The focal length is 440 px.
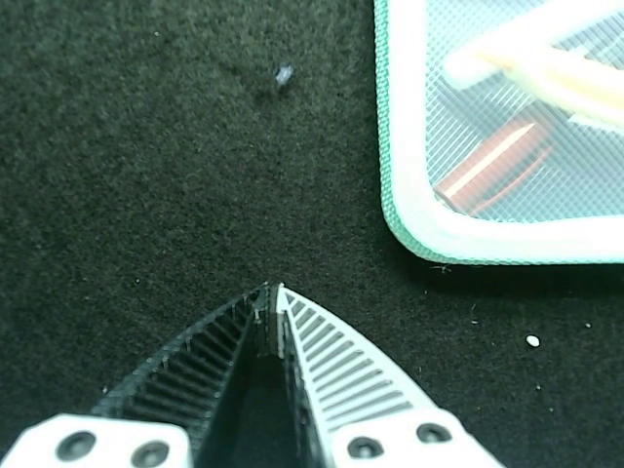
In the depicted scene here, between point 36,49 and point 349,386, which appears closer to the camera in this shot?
point 349,386

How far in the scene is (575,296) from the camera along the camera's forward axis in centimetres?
13.9

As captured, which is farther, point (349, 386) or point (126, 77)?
point (126, 77)

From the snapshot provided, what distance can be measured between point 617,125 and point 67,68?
0.182 m

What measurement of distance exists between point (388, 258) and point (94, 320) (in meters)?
0.097

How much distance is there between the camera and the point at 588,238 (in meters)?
0.134

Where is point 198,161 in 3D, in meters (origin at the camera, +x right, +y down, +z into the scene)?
(-0.037, -0.025, 0.144)

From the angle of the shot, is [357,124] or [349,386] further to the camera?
[357,124]

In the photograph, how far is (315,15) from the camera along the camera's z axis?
14.8 centimetres

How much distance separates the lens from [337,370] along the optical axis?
0.097 m

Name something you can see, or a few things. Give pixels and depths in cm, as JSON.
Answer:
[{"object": "red pen", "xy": [485, 169], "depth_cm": 14.1}]

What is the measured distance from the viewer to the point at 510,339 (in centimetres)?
13.8

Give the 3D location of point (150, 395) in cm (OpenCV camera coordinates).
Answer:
(-3.2, 3.0, 8.6)

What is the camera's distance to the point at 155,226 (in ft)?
0.471

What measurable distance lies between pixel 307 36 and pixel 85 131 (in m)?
0.081

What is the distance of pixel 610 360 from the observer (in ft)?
0.450

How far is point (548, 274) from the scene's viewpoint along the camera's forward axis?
0.140 metres

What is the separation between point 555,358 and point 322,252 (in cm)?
8.0
